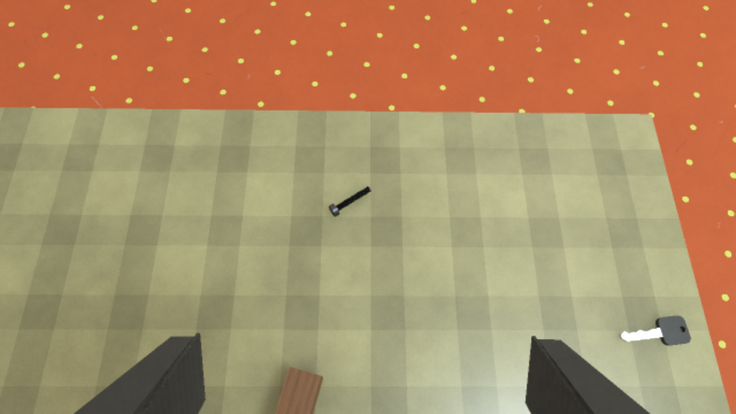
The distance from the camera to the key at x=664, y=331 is 31.5 centimeters.
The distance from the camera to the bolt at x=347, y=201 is 34.3 centimeters.
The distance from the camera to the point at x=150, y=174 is 35.6 centimeters.
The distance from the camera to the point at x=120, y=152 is 36.2 centimeters.
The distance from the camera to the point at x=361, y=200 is 35.1 centimeters.
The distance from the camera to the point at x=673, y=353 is 31.4 centimeters.
